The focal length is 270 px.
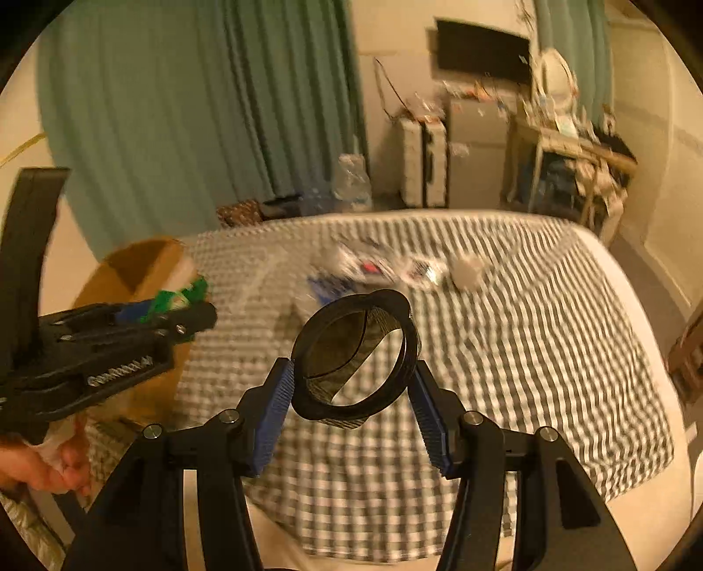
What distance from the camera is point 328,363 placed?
134 millimetres

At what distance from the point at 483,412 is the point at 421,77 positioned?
78.31 inches

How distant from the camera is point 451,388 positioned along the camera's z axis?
0.960 ft

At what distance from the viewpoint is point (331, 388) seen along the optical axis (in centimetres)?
13.1

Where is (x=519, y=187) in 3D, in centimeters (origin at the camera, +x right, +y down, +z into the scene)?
(126.2, -79.8, 164.5)

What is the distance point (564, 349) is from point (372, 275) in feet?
0.98

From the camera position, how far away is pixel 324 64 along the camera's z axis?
4.579ft

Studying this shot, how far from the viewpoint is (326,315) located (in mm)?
133

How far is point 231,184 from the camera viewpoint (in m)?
1.67

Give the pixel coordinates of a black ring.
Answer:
[356,356]

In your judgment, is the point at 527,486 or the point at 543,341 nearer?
the point at 527,486

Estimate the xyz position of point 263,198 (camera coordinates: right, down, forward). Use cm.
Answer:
(-73.5, -78.8, 208.4)

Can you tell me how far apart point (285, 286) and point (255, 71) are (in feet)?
6.48

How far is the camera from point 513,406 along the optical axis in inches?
10.10

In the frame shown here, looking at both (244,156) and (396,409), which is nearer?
(396,409)

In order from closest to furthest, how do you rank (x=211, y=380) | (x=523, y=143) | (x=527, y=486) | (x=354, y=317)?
1. (x=527, y=486)
2. (x=354, y=317)
3. (x=211, y=380)
4. (x=523, y=143)

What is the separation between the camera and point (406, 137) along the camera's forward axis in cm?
137.6

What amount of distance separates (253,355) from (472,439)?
35.0 cm
